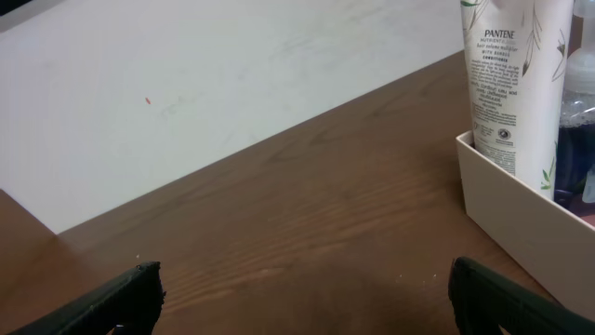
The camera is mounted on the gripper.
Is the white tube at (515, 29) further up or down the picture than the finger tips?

Up

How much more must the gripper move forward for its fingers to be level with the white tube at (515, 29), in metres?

0.110m

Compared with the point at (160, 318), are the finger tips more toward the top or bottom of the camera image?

Top

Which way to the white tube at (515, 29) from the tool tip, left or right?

Right

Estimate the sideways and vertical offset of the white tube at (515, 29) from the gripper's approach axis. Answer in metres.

Right 0.119m and up 0.068m

